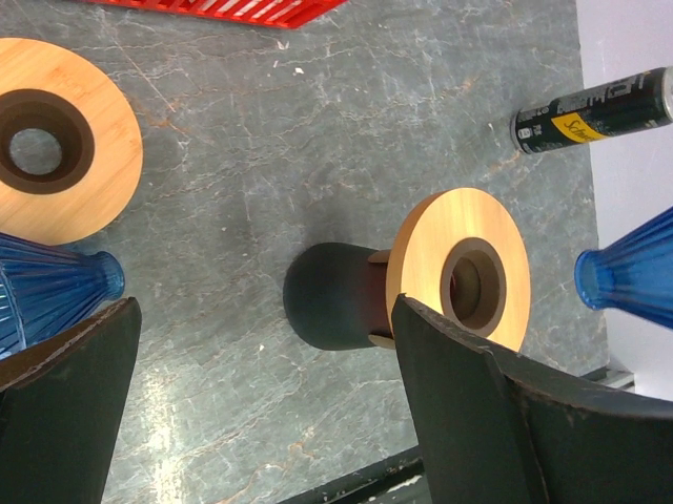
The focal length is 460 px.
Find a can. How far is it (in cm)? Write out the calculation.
Location: (634, 104)
Opposite edges: (591, 88), (606, 138)
Span in pixels = sqrt((606 - 591)**2 + (138 - 88)**2) = 52 px
Physical span ~ 5.4 cm
Distance from the camera = focal length * physical span / span in pixels = 460 * 5.4 / 52 = 47.8 cm
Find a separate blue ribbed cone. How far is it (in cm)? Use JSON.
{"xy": [18, 288], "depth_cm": 21.2}
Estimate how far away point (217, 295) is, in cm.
33.9
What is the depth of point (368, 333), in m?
0.305
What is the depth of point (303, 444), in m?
0.371
